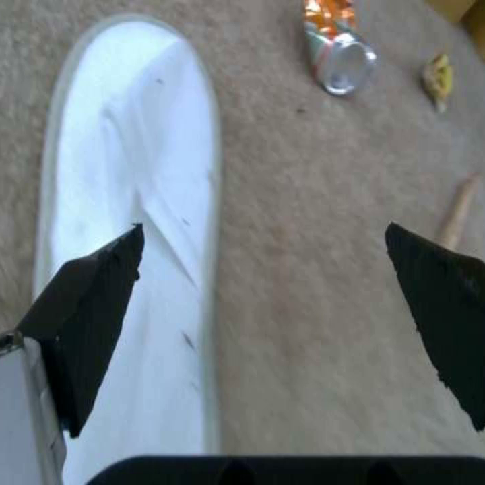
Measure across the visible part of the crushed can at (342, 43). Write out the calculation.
Physical span ≈ 6.0 cm
Endpoints: (309, 50), (364, 40)
Span in pixels = √((364 − 309)² + (50 − 40)²) = 56 px
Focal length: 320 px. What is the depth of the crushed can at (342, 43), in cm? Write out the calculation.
Distance from the camera = focal length × physical span ÷ span in pixels = 320 × 6.0 ÷ 56 = 34.3 cm
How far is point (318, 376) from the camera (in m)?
0.220
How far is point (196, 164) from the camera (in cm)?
20.9
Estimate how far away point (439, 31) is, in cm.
67.2
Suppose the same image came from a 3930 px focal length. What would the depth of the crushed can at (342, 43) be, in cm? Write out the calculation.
Distance from the camera = focal length × physical span ÷ span in pixels = 3930 × 6.0 ÷ 56 = 421.1 cm
